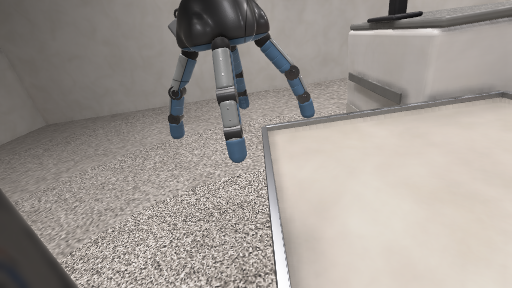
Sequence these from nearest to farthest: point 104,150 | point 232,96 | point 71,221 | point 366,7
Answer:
1. point 232,96
2. point 71,221
3. point 104,150
4. point 366,7

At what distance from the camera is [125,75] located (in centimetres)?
541.7

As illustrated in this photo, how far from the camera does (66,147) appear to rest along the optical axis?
13.258 ft

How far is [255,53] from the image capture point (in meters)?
5.248

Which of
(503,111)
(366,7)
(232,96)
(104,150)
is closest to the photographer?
(232,96)

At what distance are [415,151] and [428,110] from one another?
17.80 inches

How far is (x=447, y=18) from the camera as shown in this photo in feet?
3.405

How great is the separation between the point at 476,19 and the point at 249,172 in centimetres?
193.6

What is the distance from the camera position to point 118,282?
4.836 feet

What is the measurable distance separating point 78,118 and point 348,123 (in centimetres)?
690.0

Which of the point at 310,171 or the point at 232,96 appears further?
the point at 310,171

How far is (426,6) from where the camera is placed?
192.50 inches

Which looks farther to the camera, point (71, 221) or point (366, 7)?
point (366, 7)

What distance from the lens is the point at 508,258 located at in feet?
1.494

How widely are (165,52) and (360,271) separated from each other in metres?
5.753

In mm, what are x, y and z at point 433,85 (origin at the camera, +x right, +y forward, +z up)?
(912, 1176, 300)

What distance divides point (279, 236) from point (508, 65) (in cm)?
146.9

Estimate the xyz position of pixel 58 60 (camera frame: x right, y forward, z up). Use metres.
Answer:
(-4.528, 5.251, 1.915)

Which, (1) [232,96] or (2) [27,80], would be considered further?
(2) [27,80]

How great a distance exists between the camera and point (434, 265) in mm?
465

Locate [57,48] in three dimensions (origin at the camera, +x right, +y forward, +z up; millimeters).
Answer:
(-4456, 5141, 2144)

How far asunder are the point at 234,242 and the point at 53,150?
4.184 metres

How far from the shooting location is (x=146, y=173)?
2730 mm
